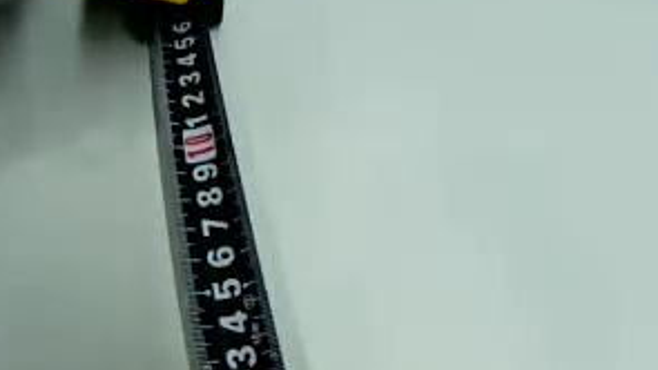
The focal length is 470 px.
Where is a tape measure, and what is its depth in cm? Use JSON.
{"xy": [237, 355], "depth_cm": 12.1}
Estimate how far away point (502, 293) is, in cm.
14.1
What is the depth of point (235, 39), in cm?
19.4
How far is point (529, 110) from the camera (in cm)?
17.2
